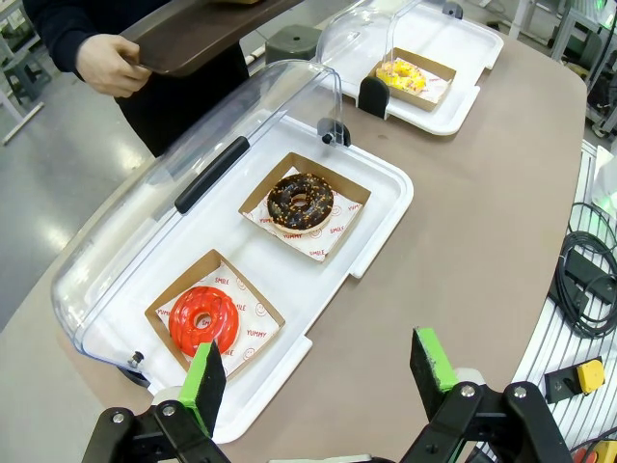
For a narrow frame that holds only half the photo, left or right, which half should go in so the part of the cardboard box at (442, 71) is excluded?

left

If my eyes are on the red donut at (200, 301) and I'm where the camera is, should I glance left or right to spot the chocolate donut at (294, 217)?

right

